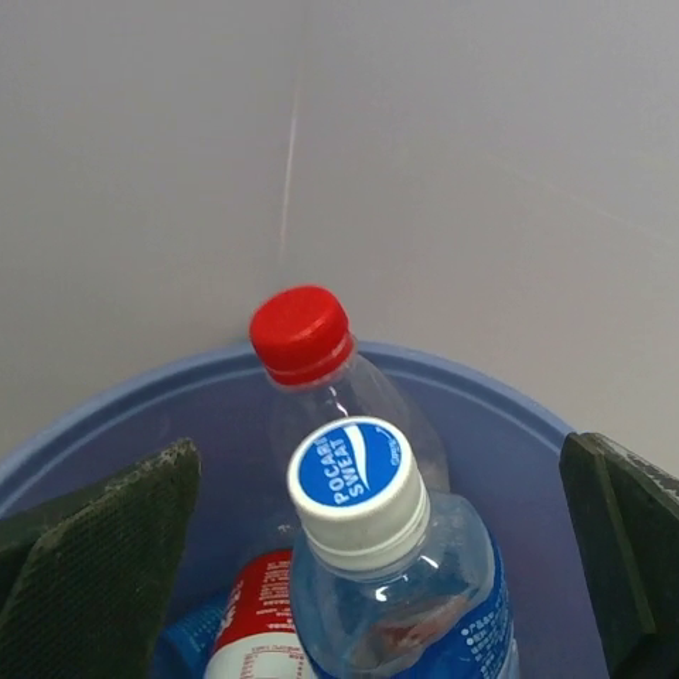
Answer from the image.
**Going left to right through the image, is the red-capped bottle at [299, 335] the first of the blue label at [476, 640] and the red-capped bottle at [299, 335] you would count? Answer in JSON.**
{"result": "yes"}

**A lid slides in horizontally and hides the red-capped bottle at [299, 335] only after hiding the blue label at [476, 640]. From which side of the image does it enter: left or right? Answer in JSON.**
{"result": "right"}

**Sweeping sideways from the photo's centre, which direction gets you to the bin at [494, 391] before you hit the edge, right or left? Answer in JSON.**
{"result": "right"}

